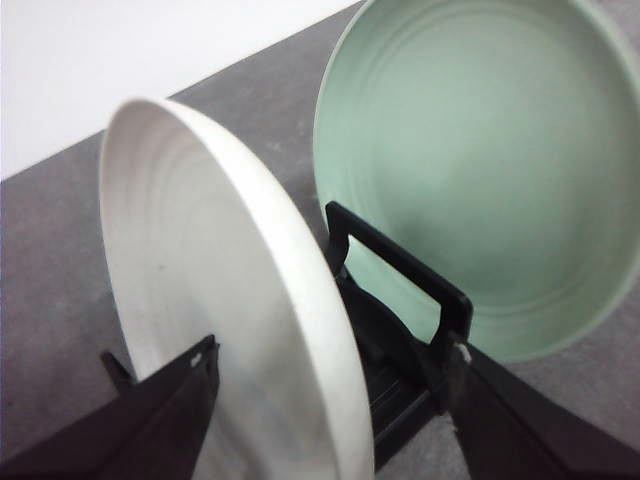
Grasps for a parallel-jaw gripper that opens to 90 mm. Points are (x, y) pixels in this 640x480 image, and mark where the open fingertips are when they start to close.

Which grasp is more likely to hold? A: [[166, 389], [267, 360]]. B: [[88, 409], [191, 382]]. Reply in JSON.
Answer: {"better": "B", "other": "misses"}

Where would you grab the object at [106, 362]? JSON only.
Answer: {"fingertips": [[114, 412], [164, 374]]}

